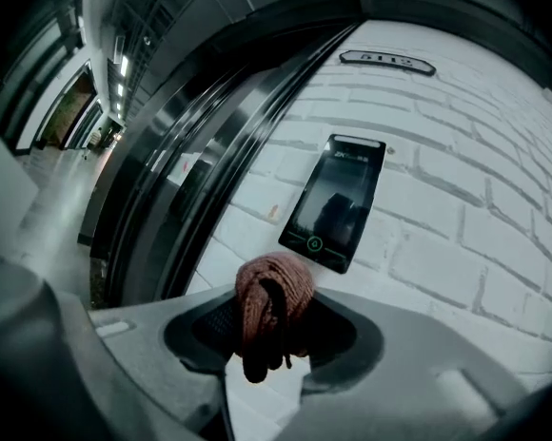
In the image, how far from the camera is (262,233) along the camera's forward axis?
0.19 m

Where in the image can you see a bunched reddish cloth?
[271,303]

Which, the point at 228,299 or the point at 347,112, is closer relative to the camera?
the point at 228,299

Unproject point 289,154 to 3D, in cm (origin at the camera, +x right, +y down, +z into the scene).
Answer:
(2.2, -10.3, 21.0)

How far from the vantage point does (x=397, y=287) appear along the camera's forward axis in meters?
0.11

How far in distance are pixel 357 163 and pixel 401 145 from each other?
91 mm

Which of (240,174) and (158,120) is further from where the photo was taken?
(158,120)

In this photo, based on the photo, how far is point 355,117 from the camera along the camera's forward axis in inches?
7.24

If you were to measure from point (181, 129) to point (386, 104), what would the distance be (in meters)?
1.14

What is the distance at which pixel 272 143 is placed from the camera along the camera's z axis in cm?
22.9

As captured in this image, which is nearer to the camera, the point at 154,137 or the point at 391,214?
the point at 391,214

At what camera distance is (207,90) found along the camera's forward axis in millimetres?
894

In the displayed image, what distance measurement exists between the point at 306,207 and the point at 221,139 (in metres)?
0.20

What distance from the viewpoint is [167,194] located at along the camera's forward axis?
72.2 cm

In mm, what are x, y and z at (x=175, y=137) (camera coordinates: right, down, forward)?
(-692, -565, 778)

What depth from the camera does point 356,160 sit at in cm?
14.0

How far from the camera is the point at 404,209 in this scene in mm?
128

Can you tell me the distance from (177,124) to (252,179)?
1.13 metres
